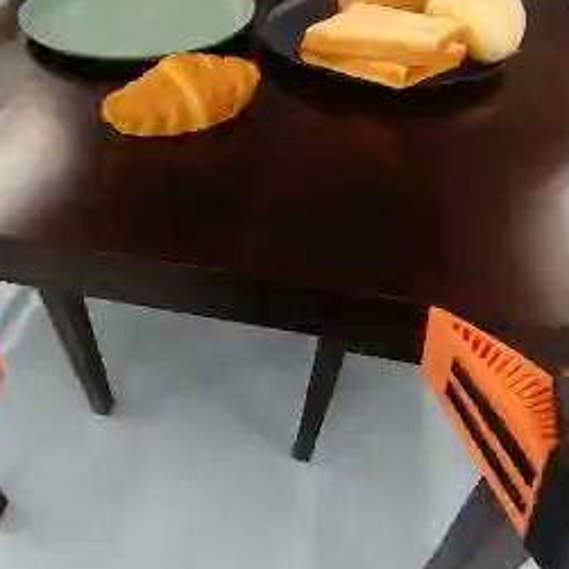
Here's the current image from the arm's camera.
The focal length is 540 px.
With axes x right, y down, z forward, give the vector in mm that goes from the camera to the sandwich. (142, -142, 450)
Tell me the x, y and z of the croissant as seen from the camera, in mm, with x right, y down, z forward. (-28, -94, 421)
